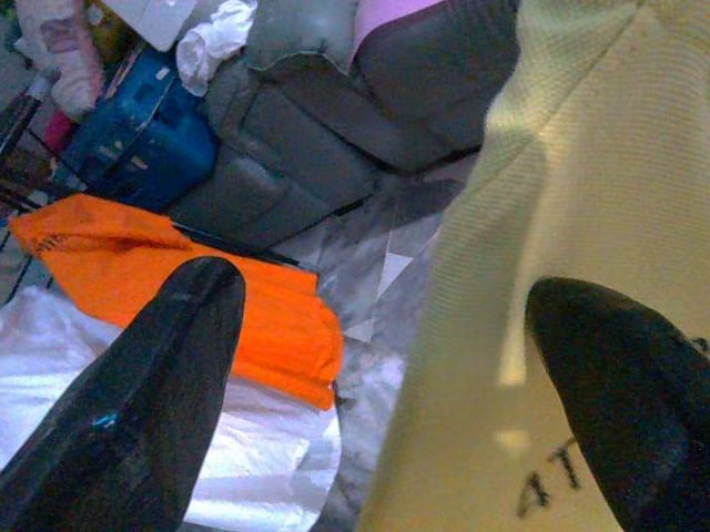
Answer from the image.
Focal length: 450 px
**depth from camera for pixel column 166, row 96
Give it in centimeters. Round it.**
It's about 101cm away.

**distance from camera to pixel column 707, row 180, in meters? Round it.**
That's 0.10m.

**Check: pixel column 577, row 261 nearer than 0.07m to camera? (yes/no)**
no

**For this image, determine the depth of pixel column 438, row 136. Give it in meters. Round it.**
That's 0.97m.

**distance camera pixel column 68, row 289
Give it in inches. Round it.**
23in or so.

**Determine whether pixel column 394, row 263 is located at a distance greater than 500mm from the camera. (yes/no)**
yes

